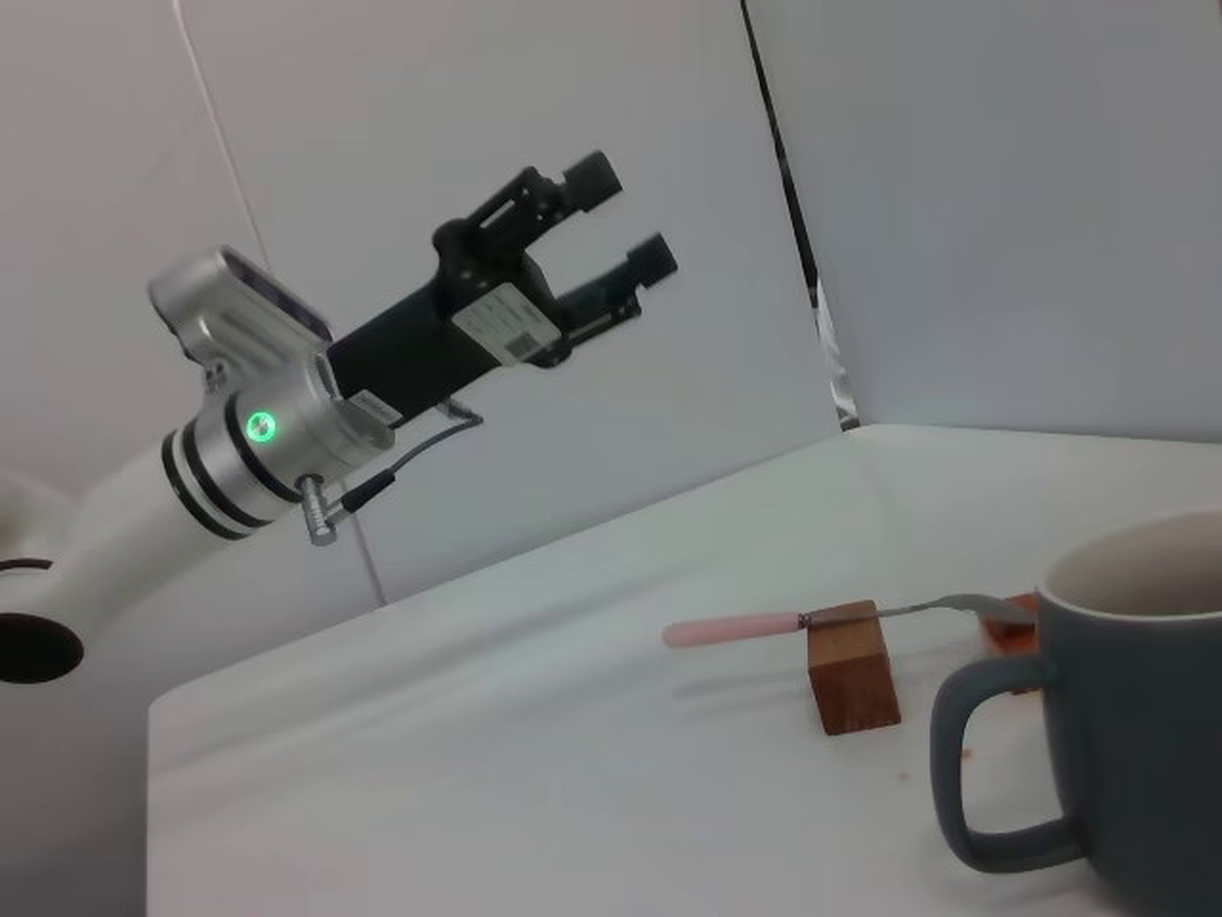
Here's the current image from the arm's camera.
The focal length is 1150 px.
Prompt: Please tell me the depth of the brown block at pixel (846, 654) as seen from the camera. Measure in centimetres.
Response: 44.7 centimetres.

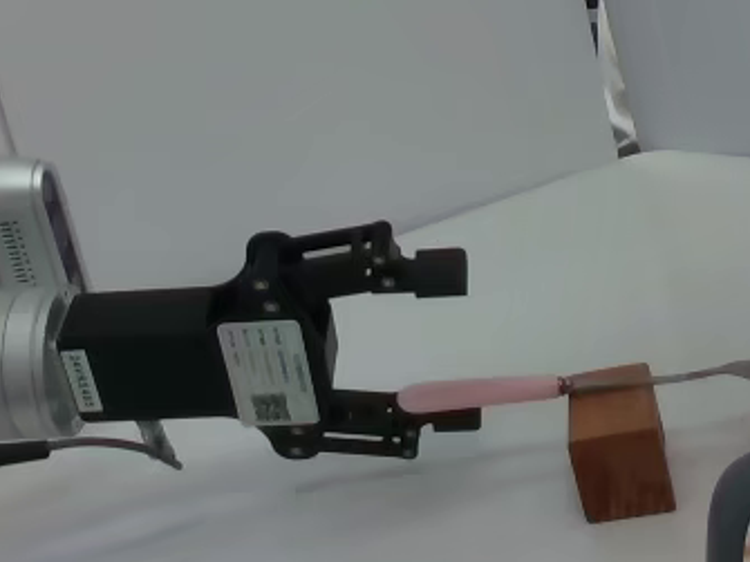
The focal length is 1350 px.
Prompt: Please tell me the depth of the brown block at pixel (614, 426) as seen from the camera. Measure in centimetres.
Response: 44.5 centimetres.

